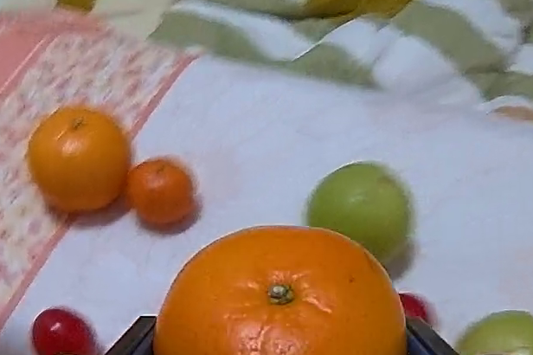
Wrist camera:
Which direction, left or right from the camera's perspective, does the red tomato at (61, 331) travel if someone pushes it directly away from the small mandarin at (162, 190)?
left
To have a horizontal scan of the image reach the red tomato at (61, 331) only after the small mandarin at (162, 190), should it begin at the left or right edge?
right
